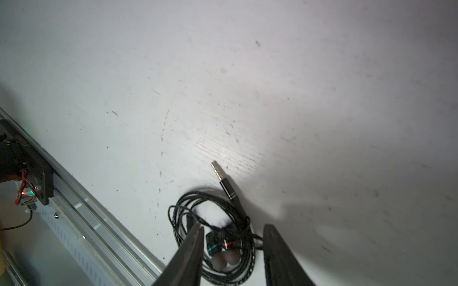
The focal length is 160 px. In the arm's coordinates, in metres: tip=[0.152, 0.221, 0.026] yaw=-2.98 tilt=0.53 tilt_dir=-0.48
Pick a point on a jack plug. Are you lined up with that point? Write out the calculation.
Jack plug: at (224, 179)
Going straight down, the gripper lands at: (241, 218)
Gap right in the image ≈ -0.015 m
Gap up in the image ≈ 0.023 m
Image right, in the arm's axes = (cos(yaw), sin(yaw)) = (cos(-2.98), sin(-2.98)) = (-0.987, -0.161)
Image up, in the arm's axes = (-sin(yaw), cos(yaw)) = (0.161, -0.987)
Move = gap right × image right + gap up × image up = -0.015 × (-0.987, -0.161) + 0.023 × (0.161, -0.987) = (0.019, -0.020) m
Goal = tip + move = (0.152, 0.221) + (0.019, -0.020) = (0.171, 0.201) m
Distance to move = √(0.019² + (-0.020)²) = 0.028 m
Lined up (within 0.02 m)? 0.028 ≥ 0.02, so no
